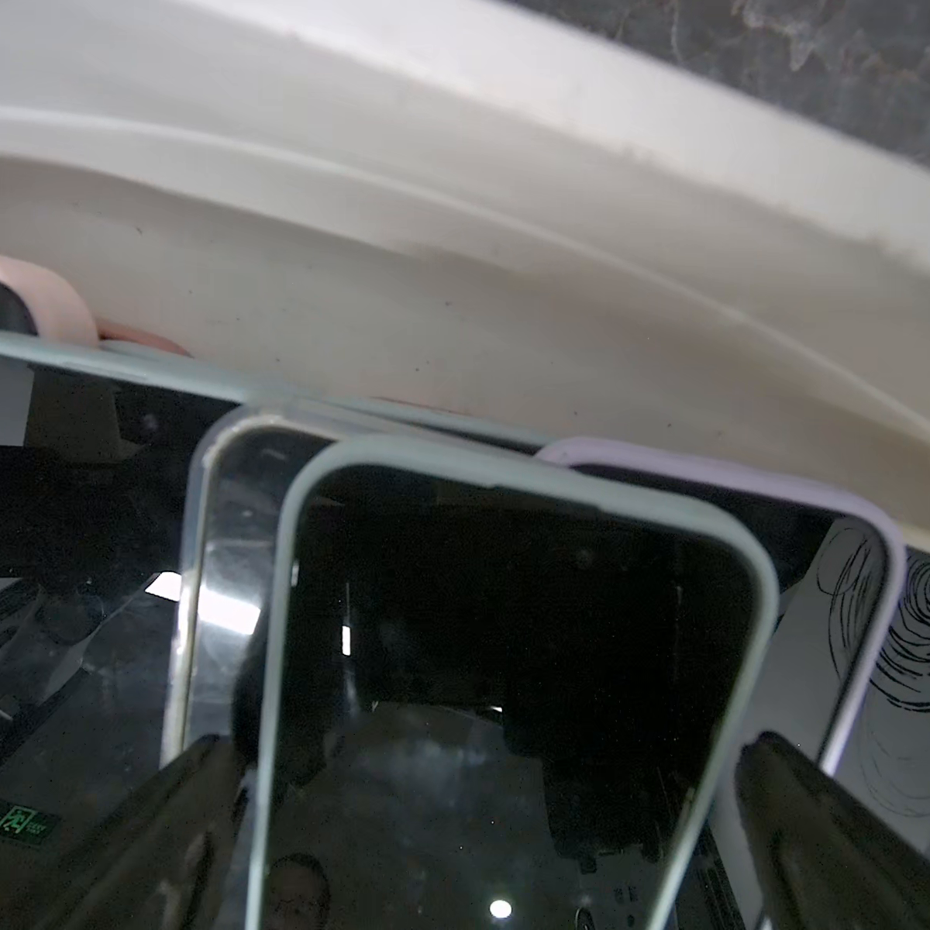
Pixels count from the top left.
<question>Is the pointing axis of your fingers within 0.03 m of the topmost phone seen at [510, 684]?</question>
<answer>Yes</answer>
